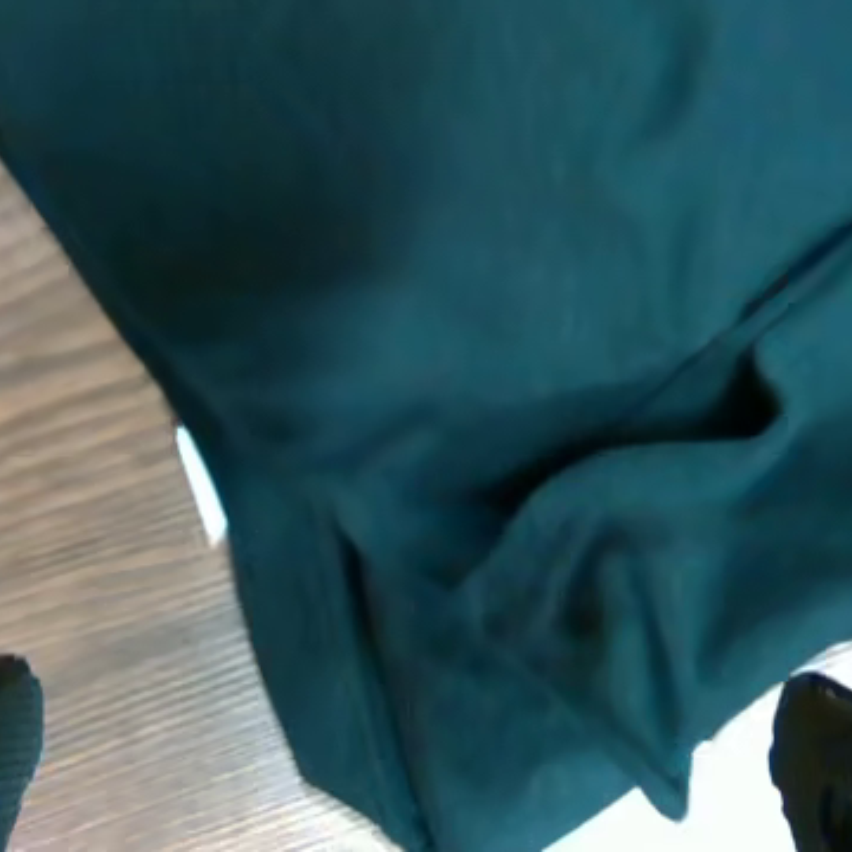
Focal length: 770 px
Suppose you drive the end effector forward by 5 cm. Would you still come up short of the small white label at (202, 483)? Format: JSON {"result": true}
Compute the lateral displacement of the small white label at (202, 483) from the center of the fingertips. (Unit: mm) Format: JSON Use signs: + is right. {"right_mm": -48}
